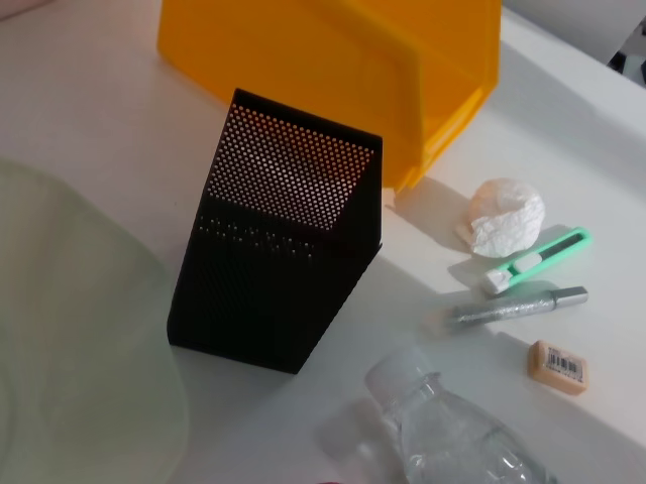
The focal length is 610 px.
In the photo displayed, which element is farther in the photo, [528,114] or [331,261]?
[528,114]

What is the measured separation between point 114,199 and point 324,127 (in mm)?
141

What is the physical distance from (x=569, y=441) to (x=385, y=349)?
0.376 feet

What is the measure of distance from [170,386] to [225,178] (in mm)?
105

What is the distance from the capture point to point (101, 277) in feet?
1.040

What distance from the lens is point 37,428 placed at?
0.857ft

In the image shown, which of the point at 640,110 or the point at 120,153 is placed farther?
the point at 640,110

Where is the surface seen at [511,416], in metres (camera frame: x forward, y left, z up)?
(0.344, -0.108, -0.096)

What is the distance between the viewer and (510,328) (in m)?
0.387

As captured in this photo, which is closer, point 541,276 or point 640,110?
point 541,276

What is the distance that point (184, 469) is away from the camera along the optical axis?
271 millimetres

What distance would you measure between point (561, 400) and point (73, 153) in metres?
0.321

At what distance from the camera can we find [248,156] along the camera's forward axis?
0.300m

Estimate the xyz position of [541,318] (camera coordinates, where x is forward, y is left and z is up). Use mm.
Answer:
(401, -146, -48)

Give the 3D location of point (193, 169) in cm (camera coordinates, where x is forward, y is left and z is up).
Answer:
(38.8, 7.7, 4.7)

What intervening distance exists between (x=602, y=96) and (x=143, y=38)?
454 mm

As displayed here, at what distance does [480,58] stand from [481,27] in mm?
22

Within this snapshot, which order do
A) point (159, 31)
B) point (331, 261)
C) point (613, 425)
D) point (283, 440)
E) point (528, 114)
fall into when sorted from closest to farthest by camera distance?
point (331, 261), point (283, 440), point (613, 425), point (159, 31), point (528, 114)

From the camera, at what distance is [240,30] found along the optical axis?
383mm

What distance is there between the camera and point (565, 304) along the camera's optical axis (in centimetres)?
40.5

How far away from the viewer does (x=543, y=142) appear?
21.29 inches

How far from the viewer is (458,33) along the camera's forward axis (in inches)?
17.38

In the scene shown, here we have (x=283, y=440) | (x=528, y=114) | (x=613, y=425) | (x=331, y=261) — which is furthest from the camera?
(x=528, y=114)
